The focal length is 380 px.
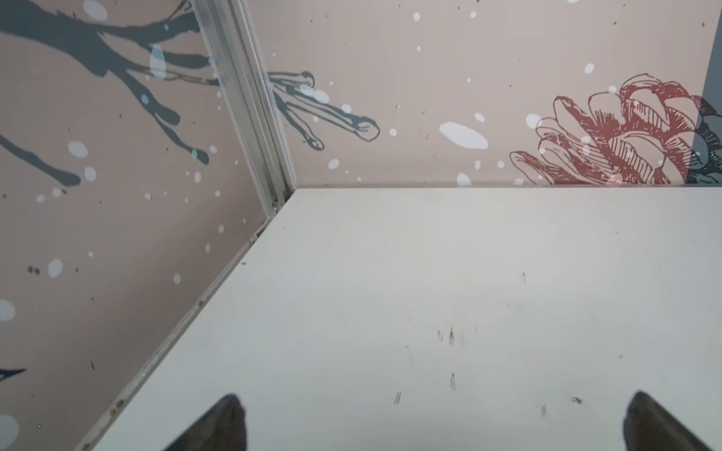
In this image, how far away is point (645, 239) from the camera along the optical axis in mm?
339

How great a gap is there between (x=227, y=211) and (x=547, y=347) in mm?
406

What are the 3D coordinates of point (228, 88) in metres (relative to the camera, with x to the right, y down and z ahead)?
(-0.158, -0.160, 0.504)

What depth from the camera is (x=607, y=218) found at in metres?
0.37

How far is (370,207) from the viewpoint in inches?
18.91

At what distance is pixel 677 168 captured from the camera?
0.42 m

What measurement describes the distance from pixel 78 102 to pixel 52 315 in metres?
0.16

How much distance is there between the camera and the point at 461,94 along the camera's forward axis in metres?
0.46

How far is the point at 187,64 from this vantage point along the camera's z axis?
455 millimetres

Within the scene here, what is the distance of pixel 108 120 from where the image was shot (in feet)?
1.26

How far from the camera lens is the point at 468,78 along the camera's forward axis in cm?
44.4

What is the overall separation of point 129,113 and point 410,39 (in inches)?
11.61

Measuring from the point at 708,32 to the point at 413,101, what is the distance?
0.34m

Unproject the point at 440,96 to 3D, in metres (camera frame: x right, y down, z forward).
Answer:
(0.101, -0.153, 0.466)

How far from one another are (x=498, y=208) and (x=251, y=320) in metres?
0.28

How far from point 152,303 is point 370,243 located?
0.726 feet

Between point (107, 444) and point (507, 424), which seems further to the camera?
point (107, 444)

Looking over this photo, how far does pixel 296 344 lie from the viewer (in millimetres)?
343

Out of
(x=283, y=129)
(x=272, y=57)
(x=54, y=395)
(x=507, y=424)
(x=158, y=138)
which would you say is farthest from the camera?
(x=283, y=129)

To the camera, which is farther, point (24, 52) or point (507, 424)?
point (24, 52)

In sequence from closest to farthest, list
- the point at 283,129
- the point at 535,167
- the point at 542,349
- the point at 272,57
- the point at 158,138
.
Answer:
the point at 542,349, the point at 158,138, the point at 535,167, the point at 272,57, the point at 283,129

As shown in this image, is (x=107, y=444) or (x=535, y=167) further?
(x=535, y=167)

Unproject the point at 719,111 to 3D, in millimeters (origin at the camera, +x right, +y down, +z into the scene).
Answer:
(416, -122, 372)
